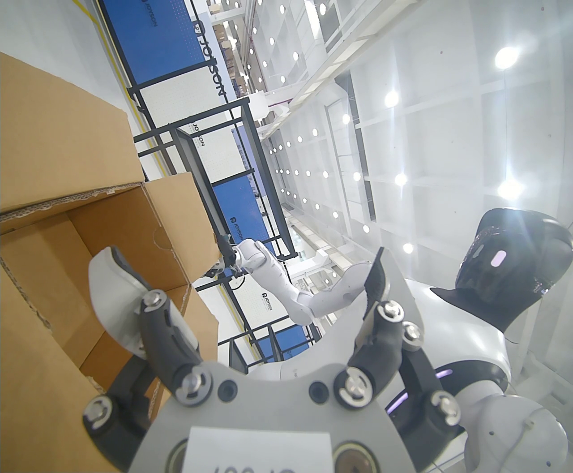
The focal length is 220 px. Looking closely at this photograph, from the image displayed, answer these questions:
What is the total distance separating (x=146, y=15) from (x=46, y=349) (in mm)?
3574

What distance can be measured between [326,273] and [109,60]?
6.660 metres

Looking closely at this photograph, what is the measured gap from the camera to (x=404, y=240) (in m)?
5.312

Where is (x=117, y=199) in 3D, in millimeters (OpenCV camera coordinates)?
(-292, -75, 389)

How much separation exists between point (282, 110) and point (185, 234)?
7740 millimetres

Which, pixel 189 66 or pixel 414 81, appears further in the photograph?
pixel 414 81

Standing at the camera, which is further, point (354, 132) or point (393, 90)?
point (354, 132)

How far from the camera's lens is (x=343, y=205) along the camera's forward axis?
21.912 ft

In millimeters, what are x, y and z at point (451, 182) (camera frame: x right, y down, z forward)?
(3415, -1121, 3963)

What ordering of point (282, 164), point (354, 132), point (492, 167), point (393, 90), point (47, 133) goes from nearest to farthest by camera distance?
1. point (47, 133)
2. point (492, 167)
3. point (393, 90)
4. point (354, 132)
5. point (282, 164)

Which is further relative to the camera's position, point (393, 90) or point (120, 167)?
point (393, 90)

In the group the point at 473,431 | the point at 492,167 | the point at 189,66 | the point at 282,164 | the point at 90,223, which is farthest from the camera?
the point at 282,164

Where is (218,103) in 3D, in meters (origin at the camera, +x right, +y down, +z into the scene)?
(-0.696, -1.730, 2.652)

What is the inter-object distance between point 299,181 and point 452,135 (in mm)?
4845

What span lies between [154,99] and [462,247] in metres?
5.882

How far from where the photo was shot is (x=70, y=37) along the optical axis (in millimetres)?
1528

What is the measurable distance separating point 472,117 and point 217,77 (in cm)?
407.0

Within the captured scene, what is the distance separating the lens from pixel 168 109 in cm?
257.1

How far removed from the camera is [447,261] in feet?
14.728

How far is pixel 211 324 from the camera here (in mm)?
460

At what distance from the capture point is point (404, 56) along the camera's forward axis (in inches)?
149.58

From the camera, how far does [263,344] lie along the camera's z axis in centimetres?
356.1

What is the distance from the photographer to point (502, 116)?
299.8 centimetres
